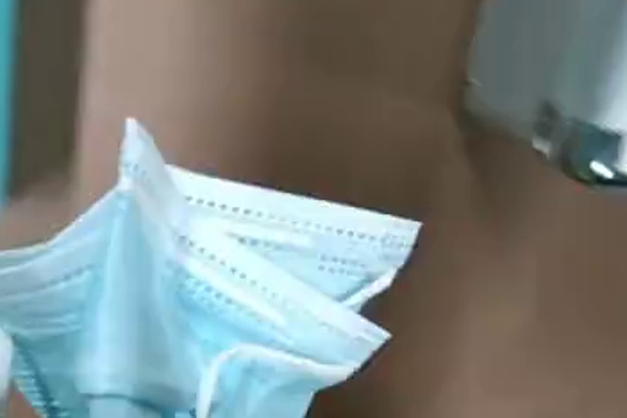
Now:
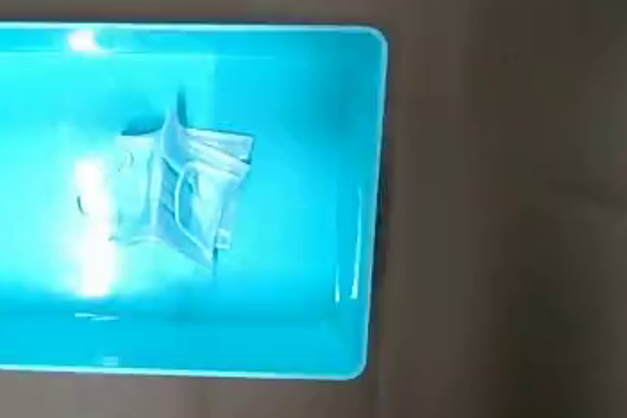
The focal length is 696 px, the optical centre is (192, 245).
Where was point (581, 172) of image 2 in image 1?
[374, 27]
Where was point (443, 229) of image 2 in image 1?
[167, 92]
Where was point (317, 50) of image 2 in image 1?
out of view
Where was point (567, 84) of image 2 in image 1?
out of view
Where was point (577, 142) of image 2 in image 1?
out of view
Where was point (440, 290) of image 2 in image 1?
hidden
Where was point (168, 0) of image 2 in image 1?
out of view
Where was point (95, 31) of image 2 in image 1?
out of view
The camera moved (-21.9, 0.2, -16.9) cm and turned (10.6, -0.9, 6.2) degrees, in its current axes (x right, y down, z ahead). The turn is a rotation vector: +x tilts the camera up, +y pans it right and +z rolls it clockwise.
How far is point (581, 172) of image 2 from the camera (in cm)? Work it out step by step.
In image 1: (374, 27)
Lens distortion: small
Without the rotation = (374, 27) rotated by (-10.6, 0.9, -6.2) degrees = (361, 143)
Shift in x = 361 - 581 = -220 px
Pixels from centre = 361 - 192 = 169 px
Depth = (focal length * move right - pixels from centre * move ahead) / shift = (696 * (-21.9) - 169 * (-16.9)) / (-220) = (-15242.4 - (-2856.1)) / (-220) = -12386.3 / (-220) = 56.3 cm
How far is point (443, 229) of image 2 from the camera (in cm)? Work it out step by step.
In image 1: (167, 92)
Lens distortion: small
Without the rotation = (167, 92) rotated by (-10.6, 0.9, -6.2) degrees = (169, 226)
Shift in x = 169 - 443 = -274 px
Pixels from centre = 169 - 192 = -23 px
Depth = (focal length * move right - pixels from centre * move ahead) / shift = (696 * (-21.9) - (-23) * (-16.9)) / (-274) = (-15242.4 - 388.7) / (-274) = -15631.1 / (-274) = 57.0 cm
